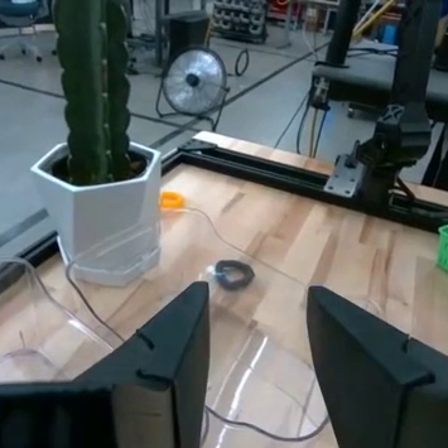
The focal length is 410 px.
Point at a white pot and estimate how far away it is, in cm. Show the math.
Location: (100, 225)
Endpoints: (49, 215), (158, 215)
Size in pixels = 158 - 49 = 109 px
Physical size ≈ 12.3 cm
Depth = focal length × physical size / size in pixels = 410 × 12.3 / 109 = 46.3 cm
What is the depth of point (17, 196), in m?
2.278
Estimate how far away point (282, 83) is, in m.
4.596
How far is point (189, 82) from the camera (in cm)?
332.2
